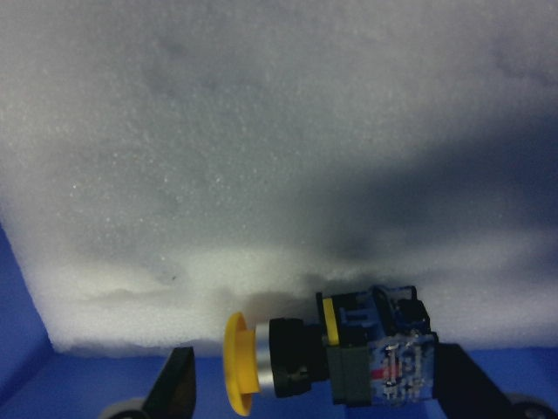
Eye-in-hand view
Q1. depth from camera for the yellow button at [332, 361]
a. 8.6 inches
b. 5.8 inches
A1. b. 5.8 inches

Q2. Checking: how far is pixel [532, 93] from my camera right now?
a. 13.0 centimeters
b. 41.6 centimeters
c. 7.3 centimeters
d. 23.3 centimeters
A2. a. 13.0 centimeters

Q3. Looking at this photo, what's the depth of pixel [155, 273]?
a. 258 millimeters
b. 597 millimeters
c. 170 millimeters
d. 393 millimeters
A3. c. 170 millimeters

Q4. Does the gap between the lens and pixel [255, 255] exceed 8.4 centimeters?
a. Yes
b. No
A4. a. Yes

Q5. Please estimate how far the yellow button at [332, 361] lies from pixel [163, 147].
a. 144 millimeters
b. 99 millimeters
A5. b. 99 millimeters

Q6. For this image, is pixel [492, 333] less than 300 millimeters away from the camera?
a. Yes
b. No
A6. a. Yes

